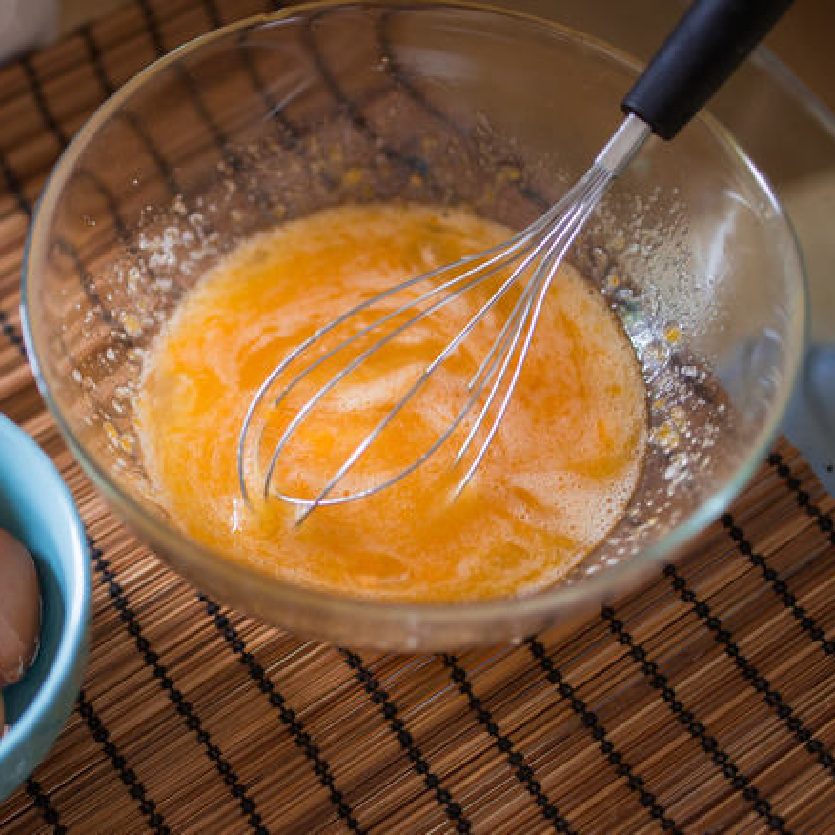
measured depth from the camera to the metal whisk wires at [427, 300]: 18.1 in.
